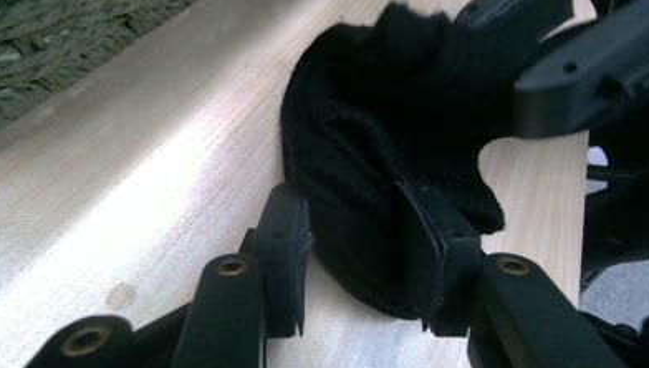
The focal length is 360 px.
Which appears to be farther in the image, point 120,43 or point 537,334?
point 120,43

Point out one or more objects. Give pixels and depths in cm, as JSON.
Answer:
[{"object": "sock", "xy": [381, 111], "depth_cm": 9.6}]

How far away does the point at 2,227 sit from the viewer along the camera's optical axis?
0.08m

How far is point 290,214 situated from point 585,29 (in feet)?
0.27

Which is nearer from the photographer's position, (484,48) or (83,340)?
(83,340)

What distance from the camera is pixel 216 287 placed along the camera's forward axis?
0.06m

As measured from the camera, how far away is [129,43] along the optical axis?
0.11 m

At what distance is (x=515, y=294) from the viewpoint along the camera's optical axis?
6.2 centimetres

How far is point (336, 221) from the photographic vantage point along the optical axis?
9.1cm

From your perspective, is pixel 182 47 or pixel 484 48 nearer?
pixel 484 48

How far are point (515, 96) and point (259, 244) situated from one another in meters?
0.07

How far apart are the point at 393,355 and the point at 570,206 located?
134 mm

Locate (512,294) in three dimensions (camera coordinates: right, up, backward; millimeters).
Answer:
(32, -19, -62)

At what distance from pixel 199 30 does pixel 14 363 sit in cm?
10.6

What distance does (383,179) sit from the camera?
0.310 feet

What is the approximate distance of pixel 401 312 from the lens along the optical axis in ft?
0.36

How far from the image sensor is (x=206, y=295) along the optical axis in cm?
6.0

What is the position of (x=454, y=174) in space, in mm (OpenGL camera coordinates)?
(35, 2, -98)
